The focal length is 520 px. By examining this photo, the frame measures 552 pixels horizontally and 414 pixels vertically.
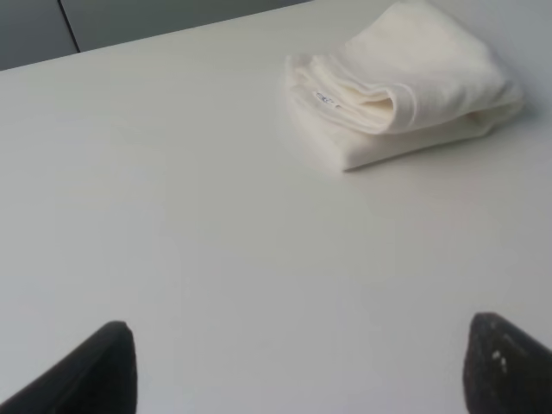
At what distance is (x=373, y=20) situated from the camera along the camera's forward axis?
64.3 cm

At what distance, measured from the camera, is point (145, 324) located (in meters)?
0.39

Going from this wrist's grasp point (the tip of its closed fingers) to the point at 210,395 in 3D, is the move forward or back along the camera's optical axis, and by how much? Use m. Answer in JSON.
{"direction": "forward", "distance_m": 0.230}

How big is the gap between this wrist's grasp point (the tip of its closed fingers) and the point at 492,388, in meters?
0.04

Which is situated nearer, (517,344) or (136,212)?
(517,344)

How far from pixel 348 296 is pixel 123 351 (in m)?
0.31

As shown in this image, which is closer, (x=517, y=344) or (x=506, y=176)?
(x=517, y=344)

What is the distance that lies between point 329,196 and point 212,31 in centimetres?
28.6

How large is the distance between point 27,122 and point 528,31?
0.57 metres

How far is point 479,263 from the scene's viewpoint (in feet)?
1.40

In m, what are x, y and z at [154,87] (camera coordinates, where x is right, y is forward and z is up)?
(-0.135, 0.565, 0.132)

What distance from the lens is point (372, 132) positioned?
0.46 metres

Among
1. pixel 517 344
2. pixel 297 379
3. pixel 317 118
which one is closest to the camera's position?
pixel 517 344

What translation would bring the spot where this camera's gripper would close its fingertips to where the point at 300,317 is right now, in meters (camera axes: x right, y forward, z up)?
(0.011, 0.270, -0.051)

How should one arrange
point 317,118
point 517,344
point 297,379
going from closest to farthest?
point 517,344, point 297,379, point 317,118

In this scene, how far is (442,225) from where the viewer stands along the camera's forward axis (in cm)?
45.0

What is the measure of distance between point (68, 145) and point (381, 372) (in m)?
0.35

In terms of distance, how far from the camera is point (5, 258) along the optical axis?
42.6 centimetres

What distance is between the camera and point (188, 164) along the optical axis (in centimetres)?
49.6

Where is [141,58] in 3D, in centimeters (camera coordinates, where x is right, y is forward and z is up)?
(-15.8, 59.6, 17.2)

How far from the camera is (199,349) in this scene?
376 millimetres

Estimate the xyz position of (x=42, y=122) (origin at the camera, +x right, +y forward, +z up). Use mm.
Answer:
(-238, 528, 87)

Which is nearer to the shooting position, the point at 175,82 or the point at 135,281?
the point at 135,281

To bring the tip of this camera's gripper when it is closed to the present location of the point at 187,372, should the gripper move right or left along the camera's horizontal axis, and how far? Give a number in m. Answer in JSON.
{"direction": "left", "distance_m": 0.068}

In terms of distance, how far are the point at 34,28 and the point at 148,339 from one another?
0.45 metres

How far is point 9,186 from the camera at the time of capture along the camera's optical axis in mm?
474

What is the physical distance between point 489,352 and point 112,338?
0.08 meters
